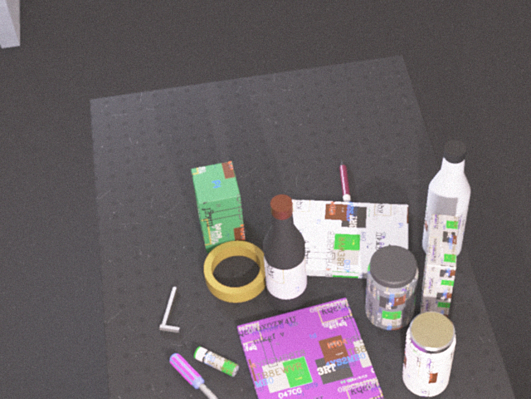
What distance is there between the box seen at (440, 264) and point (165, 169)? Give it in meters. Number only. -> 0.56
Does the camera see the box seen at (440, 264) at a greater distance than the book seen at (348, 234)? True or false? -> false
Could you tell me how far apart the jar seen at (391, 287) and point (30, 174) really are? Give it in meters. Number only. -> 1.38
Of the two, point (346, 370) and point (165, 169), which is closest to the camera? -> point (346, 370)
What's the distance from my viewpoint to the jar seen at (391, 287)? Give it in meters. Number only. -> 1.46
Would you say point (490, 335) or point (30, 174) is farther from the camera? -> point (30, 174)
